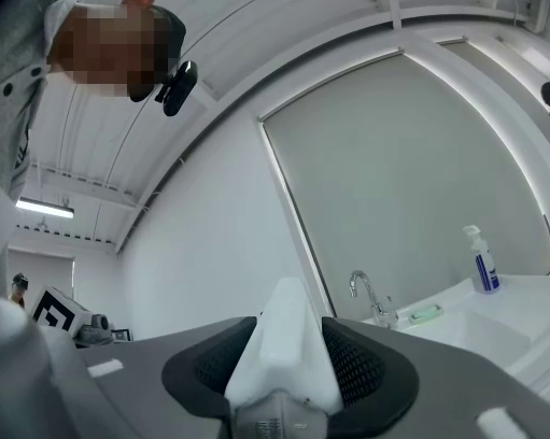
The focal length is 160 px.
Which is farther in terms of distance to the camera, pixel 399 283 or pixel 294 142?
pixel 294 142

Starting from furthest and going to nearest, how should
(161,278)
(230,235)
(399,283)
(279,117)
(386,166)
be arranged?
1. (161,278)
2. (279,117)
3. (230,235)
4. (386,166)
5. (399,283)

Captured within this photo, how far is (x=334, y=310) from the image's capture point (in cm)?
76.7

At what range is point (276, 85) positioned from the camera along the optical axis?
49.54 inches

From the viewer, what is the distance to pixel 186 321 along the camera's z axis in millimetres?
1179

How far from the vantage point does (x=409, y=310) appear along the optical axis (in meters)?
0.429

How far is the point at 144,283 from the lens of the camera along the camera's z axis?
5.963ft

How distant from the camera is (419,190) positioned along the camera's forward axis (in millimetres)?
669

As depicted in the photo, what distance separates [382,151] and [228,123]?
1342mm

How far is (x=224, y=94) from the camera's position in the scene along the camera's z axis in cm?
127.7

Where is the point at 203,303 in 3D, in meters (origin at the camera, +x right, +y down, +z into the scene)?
(-0.545, 0.621, 1.085)

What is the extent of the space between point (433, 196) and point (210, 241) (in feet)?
4.717

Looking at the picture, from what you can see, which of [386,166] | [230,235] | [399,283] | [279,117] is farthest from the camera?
[279,117]

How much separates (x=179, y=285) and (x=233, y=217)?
2.877ft

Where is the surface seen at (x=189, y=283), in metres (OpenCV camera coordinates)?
(-0.717, 0.518, 1.224)

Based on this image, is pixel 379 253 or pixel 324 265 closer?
pixel 379 253

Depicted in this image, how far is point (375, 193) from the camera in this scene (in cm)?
79.6

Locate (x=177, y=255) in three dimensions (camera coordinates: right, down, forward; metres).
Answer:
(-0.936, 0.325, 1.417)

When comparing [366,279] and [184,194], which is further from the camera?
[184,194]

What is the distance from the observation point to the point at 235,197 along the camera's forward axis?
113.2 centimetres

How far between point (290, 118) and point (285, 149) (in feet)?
1.019

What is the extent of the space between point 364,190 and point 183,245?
4.883 ft

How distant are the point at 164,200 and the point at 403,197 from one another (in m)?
2.329
